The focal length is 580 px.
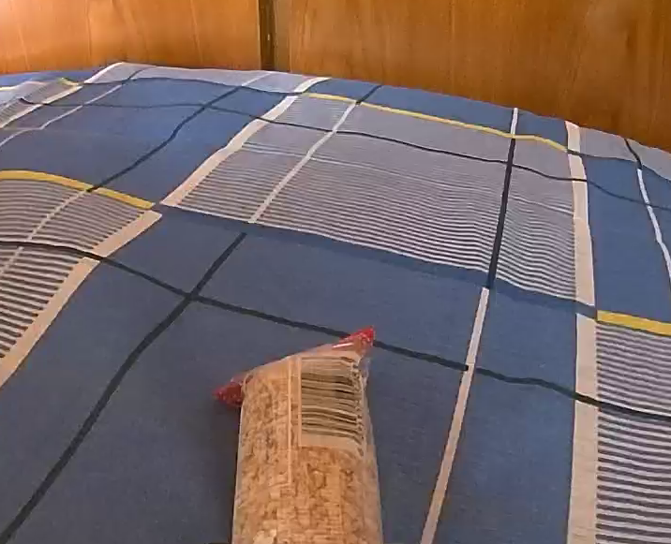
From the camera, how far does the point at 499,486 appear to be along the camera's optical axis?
0.134 m

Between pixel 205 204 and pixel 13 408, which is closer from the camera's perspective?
pixel 13 408

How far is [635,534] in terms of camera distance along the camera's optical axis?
12.1 centimetres

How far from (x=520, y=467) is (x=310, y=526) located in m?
0.068

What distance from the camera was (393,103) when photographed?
1.179 feet

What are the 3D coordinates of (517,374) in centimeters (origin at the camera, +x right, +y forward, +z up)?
(5.6, 16.8, -3.0)

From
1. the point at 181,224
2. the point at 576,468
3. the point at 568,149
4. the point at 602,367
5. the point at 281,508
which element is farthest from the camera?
the point at 568,149

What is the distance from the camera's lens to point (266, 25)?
0.435 meters

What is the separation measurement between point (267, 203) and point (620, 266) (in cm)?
15.1

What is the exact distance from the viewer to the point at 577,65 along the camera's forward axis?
376 millimetres

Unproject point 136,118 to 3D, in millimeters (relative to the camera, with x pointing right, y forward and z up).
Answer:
(-116, 325, 97)

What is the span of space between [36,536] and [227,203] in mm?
160

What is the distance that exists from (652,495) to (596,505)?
1.9cm

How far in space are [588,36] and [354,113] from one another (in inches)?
7.36

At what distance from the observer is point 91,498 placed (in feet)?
0.404

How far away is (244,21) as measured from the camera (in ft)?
1.425

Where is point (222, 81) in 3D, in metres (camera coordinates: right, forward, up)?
(-0.075, 0.380, 0.134)

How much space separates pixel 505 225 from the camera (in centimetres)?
24.1

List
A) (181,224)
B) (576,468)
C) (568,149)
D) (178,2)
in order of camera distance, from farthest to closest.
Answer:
(178,2) → (568,149) → (181,224) → (576,468)

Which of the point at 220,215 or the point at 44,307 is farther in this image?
the point at 220,215

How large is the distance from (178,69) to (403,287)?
0.981ft

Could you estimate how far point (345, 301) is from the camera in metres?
0.191

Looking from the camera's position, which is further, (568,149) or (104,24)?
(104,24)
